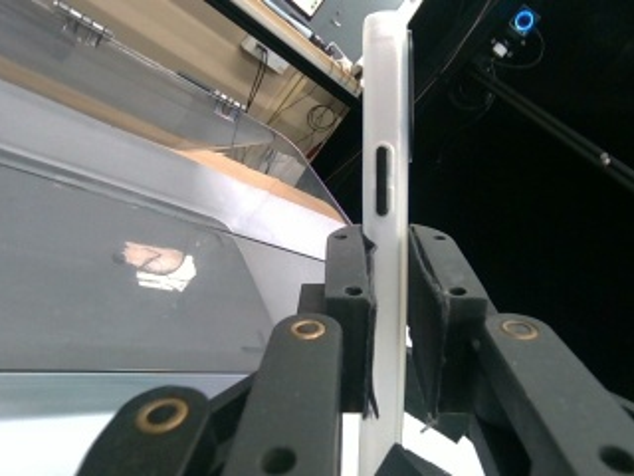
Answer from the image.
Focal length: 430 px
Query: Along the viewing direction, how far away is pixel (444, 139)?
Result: 146.0cm
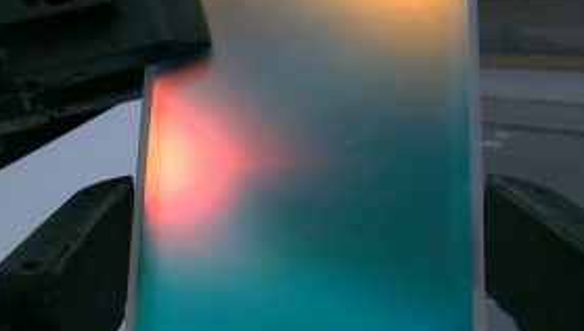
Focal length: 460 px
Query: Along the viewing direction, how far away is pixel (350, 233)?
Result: 8.4cm
